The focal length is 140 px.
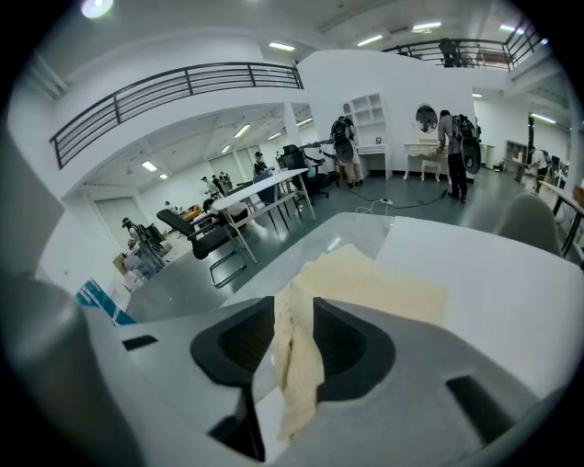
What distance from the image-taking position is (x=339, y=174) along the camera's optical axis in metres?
3.166

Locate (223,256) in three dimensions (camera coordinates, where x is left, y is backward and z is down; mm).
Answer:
(963, -1843, 322)

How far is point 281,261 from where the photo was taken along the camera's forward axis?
0.369 metres

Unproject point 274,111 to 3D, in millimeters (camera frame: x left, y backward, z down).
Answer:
(582, -3589, -3947)

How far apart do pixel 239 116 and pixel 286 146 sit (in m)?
2.246

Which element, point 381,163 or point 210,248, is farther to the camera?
point 381,163

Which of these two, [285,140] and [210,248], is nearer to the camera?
[210,248]

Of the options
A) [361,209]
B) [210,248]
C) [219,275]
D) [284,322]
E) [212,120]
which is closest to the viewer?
[284,322]

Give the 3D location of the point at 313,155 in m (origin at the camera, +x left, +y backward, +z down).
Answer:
(-0.472, -2.838, -1.744)

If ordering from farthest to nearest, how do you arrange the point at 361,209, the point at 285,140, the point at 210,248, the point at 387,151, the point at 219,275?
the point at 285,140
the point at 387,151
the point at 361,209
the point at 219,275
the point at 210,248

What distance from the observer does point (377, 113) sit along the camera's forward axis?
2.060m

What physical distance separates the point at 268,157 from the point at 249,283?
556.3cm

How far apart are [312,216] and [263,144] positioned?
4279 millimetres

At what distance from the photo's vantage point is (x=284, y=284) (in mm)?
298

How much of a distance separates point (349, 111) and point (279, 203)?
9.474ft

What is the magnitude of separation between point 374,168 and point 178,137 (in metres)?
5.015

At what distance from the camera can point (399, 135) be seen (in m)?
2.088

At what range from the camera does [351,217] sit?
436 mm

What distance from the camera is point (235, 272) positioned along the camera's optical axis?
1510 millimetres

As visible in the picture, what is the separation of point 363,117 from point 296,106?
1954 mm

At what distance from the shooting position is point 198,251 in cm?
121.8

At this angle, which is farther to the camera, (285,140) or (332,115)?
(285,140)

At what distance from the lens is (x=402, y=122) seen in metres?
1.883
